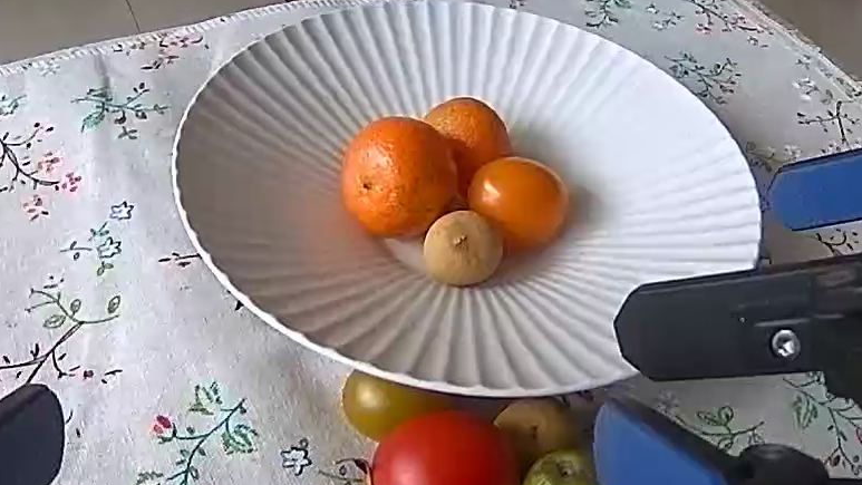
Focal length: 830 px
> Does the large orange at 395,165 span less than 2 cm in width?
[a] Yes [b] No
b
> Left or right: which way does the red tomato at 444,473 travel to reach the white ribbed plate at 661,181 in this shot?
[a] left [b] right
b
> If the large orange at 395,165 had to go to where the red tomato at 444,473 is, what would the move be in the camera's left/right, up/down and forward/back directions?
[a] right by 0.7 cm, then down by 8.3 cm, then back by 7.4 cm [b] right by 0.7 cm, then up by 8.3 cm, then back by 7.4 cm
a
